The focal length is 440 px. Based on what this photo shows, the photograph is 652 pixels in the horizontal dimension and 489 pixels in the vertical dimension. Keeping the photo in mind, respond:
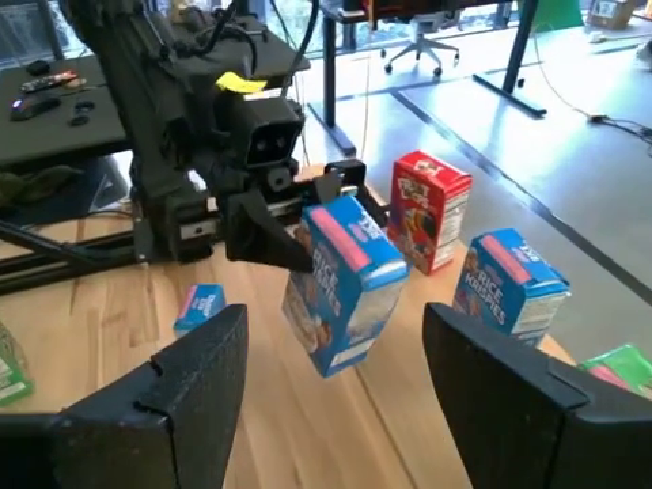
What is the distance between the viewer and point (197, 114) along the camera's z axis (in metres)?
0.379

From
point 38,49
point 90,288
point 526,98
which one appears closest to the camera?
point 90,288

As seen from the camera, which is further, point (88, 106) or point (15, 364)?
point (88, 106)

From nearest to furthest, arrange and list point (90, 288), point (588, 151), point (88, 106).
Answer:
point (90, 288) → point (88, 106) → point (588, 151)

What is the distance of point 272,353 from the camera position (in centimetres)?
61.2

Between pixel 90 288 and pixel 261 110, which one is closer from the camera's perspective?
pixel 261 110

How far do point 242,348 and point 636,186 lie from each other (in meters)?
2.898

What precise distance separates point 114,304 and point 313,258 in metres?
0.501

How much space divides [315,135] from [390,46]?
62.87 inches

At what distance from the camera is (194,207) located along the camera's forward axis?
32.8 cm

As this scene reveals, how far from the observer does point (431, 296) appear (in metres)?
0.496

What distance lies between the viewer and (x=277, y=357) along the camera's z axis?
60.8cm

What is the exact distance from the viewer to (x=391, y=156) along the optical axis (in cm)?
272.6

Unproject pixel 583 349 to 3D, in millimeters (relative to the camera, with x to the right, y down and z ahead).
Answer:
(935, 384, 1652)

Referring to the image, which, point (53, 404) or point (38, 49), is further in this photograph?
point (38, 49)

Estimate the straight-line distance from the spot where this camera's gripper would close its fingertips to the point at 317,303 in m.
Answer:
0.211

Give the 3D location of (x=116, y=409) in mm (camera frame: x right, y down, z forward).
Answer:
(-28, 22, 57)

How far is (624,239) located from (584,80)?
199.8cm

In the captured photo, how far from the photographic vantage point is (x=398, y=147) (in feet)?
9.237

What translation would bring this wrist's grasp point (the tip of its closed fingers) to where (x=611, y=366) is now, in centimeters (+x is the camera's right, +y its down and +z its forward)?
(17.7, 5.9, 17.9)

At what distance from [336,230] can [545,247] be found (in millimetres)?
2054

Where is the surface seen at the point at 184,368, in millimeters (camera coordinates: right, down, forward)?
(-23, 20, 70)

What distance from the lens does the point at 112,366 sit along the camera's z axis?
594mm

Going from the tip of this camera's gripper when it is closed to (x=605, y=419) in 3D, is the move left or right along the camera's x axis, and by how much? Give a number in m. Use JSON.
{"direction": "right", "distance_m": 0.030}

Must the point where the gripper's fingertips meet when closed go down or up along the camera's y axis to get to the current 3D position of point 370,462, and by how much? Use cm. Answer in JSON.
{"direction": "down", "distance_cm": 23.0}

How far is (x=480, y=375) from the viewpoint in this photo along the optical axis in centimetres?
7.9

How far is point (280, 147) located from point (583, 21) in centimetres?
547.0
